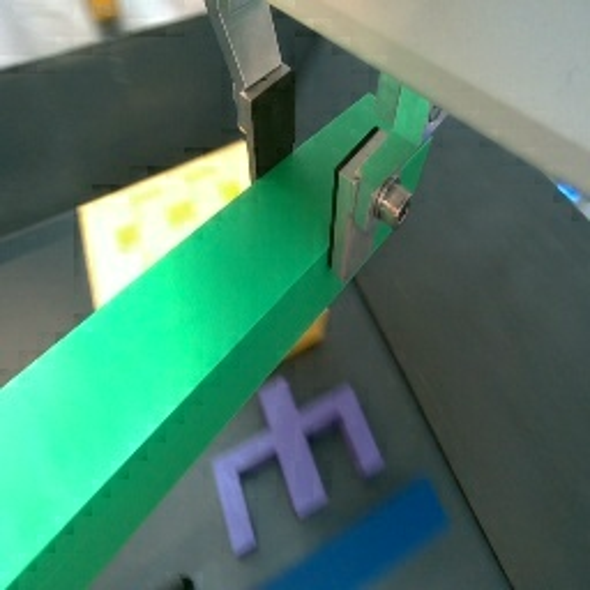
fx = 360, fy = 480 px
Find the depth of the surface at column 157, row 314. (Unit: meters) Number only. 0.119
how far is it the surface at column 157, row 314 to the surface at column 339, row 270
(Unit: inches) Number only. 2.7
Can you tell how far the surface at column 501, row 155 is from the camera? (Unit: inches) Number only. 14.3
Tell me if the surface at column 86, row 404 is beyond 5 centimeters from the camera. Yep.
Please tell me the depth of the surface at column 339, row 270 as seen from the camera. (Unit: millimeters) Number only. 143
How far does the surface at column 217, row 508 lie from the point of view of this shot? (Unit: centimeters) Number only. 36.2
